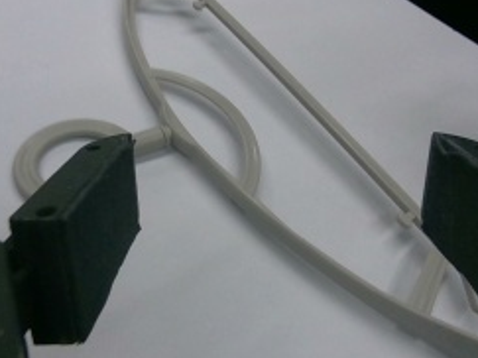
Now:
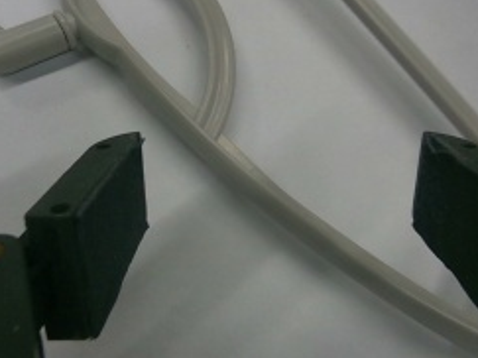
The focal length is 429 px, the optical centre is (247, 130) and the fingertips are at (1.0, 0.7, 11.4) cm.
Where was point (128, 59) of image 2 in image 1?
[200, 153]
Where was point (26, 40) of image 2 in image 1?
[144, 139]
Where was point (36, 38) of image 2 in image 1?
[149, 138]
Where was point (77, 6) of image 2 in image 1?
[171, 122]
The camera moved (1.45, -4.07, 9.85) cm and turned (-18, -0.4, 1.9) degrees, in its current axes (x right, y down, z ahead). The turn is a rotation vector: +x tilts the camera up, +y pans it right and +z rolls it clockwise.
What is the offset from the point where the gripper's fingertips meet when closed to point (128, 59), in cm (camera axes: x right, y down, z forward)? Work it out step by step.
In image 1: (200, 153)
Lens distortion: small
Corrected for the turn = (200, 153) rotated by (18, 0.4, -1.9) degrees = (200, 17)
Disparity in x = 200 − 128 = 72 px
Pixels from centre = 200 − 247 = -47 px
Depth = (focal length × move right − pixels from centre × move ahead) ÷ disparity = (429 × 1.45 − (-47) × 9.85) ÷ 72 = (622.05 − (-462.95)) ÷ 72 = 1085 ÷ 72 = 15.1 cm
Right of the camera = (x − centre x) × depth ÷ focal length = (128 − 247) × 15.1 ÷ 429 = -4.2 cm
Down from the camera = (y − centre y) × depth ÷ focal length = (59 − 130) × 15.1 ÷ 429 = -2.5 cm
From the fingertips = (right, down, depth) − fingertips = (-4.2, -2.5, 15.1) − (1.0, 0.7, 11.4) = (-5.2, -3.2, 3.7) cm
Between the fingers? no
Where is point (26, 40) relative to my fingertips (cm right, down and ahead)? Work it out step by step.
In image 1: (144, 139)
Lens distortion: small
Corrected for the turn = (144, 139) rotated by (18, 0.4, -1.9) degrees = (141, 4)
Disparity in x = 141 − 26 = 115 px
Pixels from centre = 141 − 247 = -106 px
Depth = (focal length × move right − pixels from centre × move ahead) ÷ disparity = (429 × 1.45 − (-106) × 9.85) ÷ 115 = (622.05 − (-1044.1)) ÷ 115 = 1666.15 ÷ 115 = 14.5 cm
Right of the camera = (x − centre x) × depth ÷ focal length = (26 − 247) × 14.5 ÷ 429 = -7.5 cm
Down from the camera = (y − centre y) × depth ÷ focal length = (40 − 130) × 14.5 ÷ 429 = -3.0 cm
From the fingertips = (right, down, depth) − fingertips = (-7.5, -3.0, 14.5) − (1.0, 0.7, 11.4) = (-8.5, -3.7, 3.1) cm
Between the fingers? no
